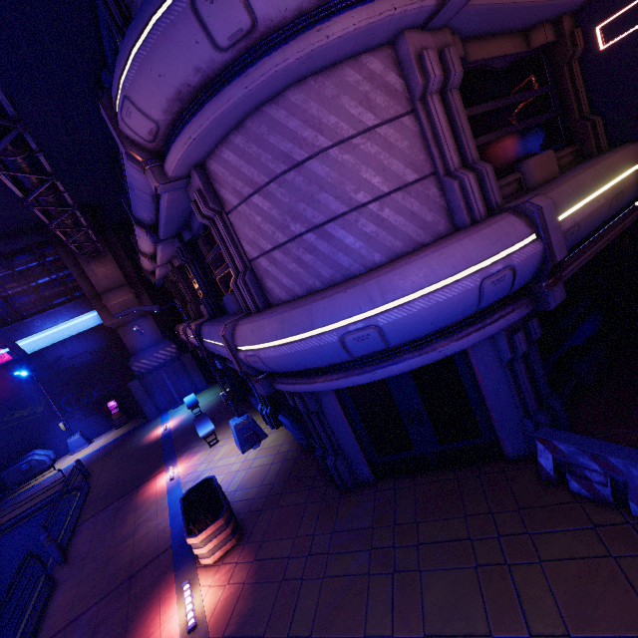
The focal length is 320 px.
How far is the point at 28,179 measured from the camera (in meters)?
8.46

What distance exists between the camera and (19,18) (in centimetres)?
713

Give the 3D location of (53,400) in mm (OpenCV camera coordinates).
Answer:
(-17424, 5329, 20922)

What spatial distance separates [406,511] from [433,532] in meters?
0.70

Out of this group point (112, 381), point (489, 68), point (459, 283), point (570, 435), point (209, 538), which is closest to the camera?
point (459, 283)

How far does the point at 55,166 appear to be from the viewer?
1294cm

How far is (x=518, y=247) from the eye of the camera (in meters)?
4.67

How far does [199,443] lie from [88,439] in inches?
508

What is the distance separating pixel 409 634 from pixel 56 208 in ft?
46.7

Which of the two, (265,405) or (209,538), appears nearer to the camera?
(209,538)

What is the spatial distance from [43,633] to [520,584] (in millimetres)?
10302

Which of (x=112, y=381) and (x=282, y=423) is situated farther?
(x=112, y=381)

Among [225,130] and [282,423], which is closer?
[225,130]

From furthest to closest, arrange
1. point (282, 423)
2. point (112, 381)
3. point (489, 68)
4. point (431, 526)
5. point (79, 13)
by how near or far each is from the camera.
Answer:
point (112, 381), point (282, 423), point (79, 13), point (489, 68), point (431, 526)

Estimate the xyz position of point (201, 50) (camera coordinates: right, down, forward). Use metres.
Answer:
(-1.55, -3.56, 4.23)

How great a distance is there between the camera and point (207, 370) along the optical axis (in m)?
25.2

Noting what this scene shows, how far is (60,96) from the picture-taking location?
966cm

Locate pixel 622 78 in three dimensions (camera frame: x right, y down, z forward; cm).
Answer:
(645, -511, 678)

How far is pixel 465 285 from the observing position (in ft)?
14.6

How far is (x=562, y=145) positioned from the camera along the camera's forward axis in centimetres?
741

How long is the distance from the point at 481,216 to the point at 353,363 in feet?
10.4

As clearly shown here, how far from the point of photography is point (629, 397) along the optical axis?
21.7ft

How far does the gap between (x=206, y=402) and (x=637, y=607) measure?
722 inches
